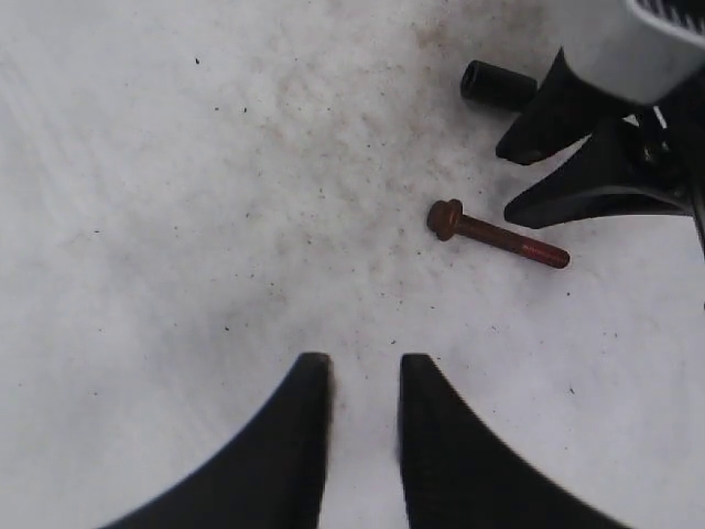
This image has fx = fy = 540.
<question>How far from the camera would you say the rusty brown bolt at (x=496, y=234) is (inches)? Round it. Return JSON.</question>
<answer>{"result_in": 10}</answer>
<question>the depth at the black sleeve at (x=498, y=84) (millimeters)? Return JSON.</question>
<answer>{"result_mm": 265}</answer>
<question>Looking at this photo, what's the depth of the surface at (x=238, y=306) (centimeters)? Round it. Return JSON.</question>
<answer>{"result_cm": 23}</answer>
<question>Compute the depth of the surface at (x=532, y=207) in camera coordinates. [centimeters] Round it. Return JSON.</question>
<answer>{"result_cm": 22}</answer>
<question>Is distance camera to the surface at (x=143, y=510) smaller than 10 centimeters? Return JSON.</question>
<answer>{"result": true}</answer>
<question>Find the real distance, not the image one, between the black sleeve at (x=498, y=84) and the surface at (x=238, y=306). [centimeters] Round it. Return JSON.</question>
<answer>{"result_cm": 16}</answer>
